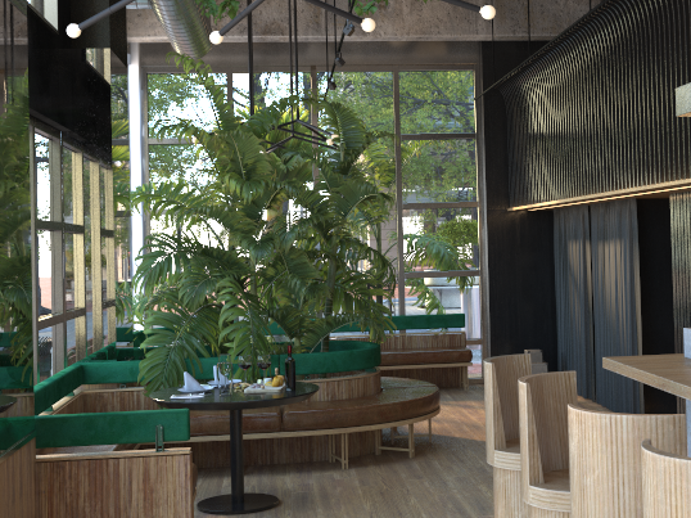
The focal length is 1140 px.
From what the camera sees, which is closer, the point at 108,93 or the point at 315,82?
the point at 108,93

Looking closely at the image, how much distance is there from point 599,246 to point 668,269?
1.09m

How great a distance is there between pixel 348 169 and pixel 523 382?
17.9 ft

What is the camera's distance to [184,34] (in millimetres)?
9706

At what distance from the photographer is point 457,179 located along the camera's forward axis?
530 inches

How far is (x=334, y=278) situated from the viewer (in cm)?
987

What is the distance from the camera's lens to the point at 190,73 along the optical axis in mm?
13266

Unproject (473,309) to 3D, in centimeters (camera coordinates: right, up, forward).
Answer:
(152, -59, 1348)

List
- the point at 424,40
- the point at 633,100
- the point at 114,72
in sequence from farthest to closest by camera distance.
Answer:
the point at 424,40 > the point at 114,72 > the point at 633,100

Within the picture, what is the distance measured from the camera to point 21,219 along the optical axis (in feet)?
19.2

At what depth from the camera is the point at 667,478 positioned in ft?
9.59

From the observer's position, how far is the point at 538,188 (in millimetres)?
11736

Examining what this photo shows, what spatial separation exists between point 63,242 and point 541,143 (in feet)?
16.4

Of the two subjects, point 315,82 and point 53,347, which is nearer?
point 53,347

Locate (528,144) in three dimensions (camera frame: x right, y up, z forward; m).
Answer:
(1.97, 1.23, 12.15)

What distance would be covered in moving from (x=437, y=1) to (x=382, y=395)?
521 centimetres

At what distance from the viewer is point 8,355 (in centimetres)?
553

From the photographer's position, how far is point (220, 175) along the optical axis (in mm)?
9373

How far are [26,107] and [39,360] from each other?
2.56 metres

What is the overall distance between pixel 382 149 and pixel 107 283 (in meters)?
5.14

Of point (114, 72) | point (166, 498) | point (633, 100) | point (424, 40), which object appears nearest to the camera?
point (166, 498)

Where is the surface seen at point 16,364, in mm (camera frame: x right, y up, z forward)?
(-1586, -505, 5683)
